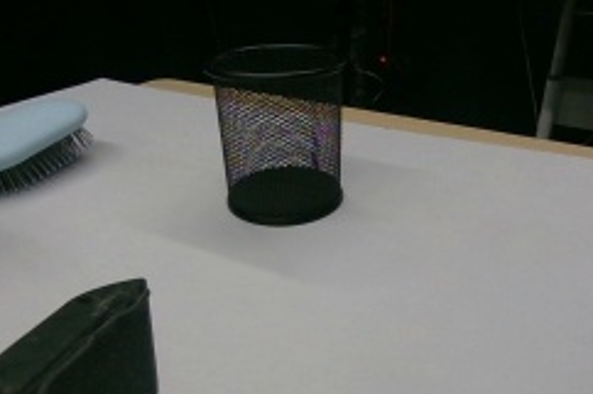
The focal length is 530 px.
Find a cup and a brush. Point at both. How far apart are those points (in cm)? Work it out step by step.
Cup: at (275, 79), depth ≈ 29.8 cm
Brush: at (20, 148), depth ≈ 39.2 cm
Gap across the image ≈ 20.1 cm
Depth gap = 39.2 − 29.8 = 9.4 cm
Total distance = √(gap across the image² + depth gap²) = √(20.1² + 9.4²) = 22.2 cm
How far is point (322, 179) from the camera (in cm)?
34.7
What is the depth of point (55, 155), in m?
0.432
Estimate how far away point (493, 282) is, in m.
0.297
